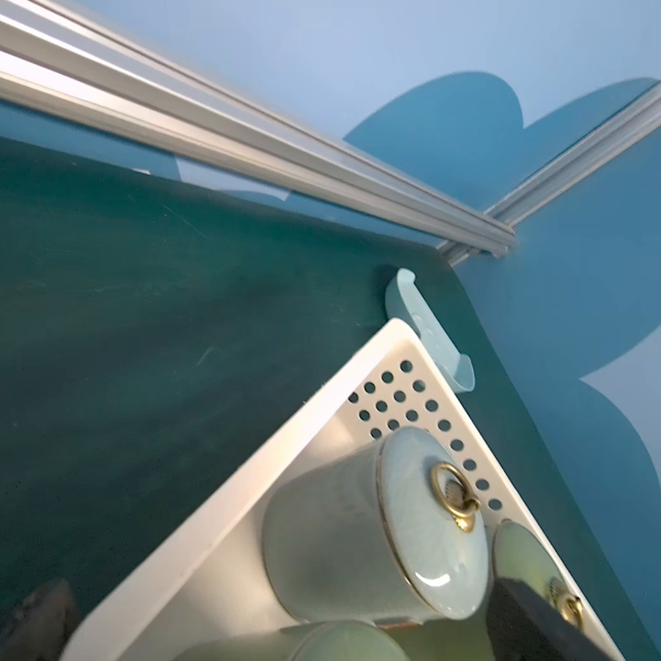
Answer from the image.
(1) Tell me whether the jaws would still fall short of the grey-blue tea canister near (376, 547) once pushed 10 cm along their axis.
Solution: No.
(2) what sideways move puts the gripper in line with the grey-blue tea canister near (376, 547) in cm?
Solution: 3.7 cm to the right.
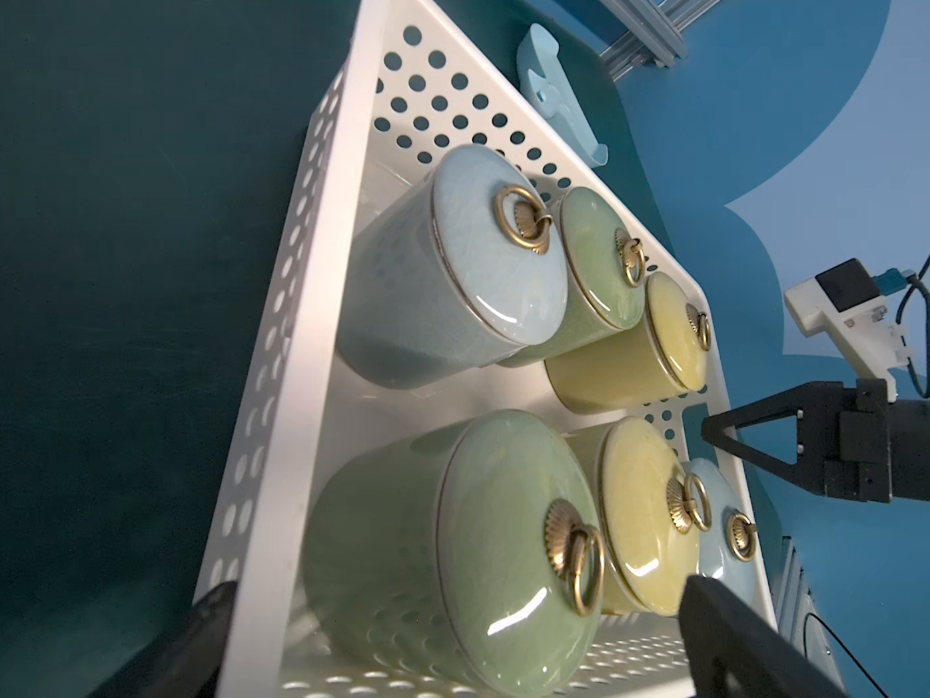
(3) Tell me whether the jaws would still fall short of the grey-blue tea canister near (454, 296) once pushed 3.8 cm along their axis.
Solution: Yes.
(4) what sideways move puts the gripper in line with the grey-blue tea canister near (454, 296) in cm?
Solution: 0.7 cm to the left.
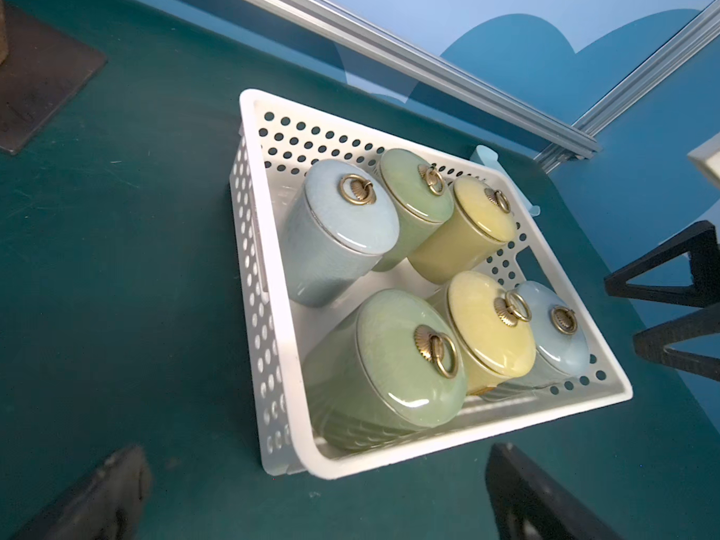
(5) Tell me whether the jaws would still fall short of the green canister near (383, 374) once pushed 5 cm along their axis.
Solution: Yes.
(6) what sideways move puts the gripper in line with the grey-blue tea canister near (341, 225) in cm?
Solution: 1.4 cm to the right.
